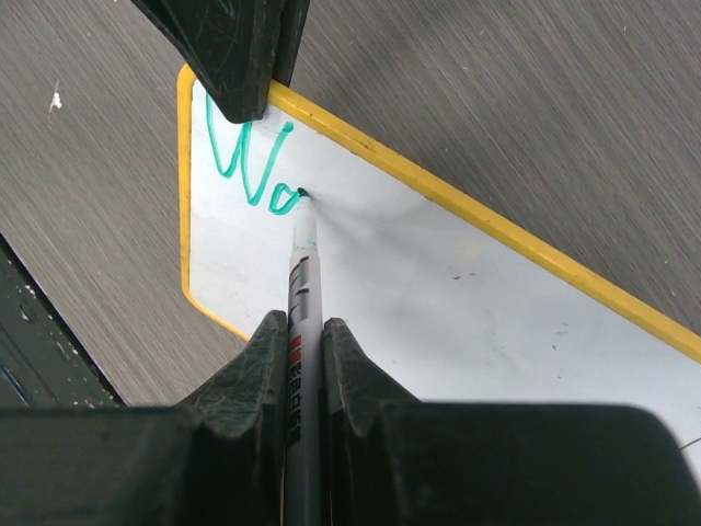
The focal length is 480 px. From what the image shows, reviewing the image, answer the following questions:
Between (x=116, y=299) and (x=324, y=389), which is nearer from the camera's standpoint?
(x=324, y=389)

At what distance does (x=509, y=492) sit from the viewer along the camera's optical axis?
0.032 metres

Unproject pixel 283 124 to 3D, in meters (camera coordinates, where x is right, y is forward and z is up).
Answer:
(-0.023, 0.156, 0.046)

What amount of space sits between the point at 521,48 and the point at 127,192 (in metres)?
0.290

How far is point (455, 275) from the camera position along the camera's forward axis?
0.178 metres

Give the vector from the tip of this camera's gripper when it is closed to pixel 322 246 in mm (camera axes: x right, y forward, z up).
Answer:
(2, 49, 27)

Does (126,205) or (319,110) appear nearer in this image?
(319,110)

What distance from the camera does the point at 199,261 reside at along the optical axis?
25.9 cm

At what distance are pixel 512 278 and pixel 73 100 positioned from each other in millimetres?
330

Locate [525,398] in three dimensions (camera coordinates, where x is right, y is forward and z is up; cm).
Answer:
(7.5, 21.0, -5.9)

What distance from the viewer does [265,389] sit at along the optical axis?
8.7 centimetres

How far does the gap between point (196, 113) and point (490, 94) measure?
219 millimetres

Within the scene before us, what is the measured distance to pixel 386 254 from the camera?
18.6 cm

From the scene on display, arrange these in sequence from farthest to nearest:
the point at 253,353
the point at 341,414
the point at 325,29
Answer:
the point at 325,29
the point at 253,353
the point at 341,414

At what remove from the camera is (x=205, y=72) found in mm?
141

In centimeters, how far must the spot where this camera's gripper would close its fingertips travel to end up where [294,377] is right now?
3.2

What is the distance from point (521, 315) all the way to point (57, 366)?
1.131ft

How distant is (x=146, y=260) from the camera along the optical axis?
13.45 inches

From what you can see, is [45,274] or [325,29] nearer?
[325,29]

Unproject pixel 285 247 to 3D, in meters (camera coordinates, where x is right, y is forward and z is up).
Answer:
(-0.029, 0.210, 0.007)

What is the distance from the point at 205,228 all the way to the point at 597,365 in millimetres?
179

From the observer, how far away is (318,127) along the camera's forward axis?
151 millimetres

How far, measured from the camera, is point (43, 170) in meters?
0.338

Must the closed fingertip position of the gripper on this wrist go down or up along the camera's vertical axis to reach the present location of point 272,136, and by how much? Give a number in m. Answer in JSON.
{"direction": "up", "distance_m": 0.064}

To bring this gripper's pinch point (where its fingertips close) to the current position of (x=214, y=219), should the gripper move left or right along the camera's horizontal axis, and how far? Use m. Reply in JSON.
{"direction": "left", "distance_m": 0.051}

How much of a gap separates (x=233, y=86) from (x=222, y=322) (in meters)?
0.218

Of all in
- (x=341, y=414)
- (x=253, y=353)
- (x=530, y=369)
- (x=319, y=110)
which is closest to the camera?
(x=341, y=414)
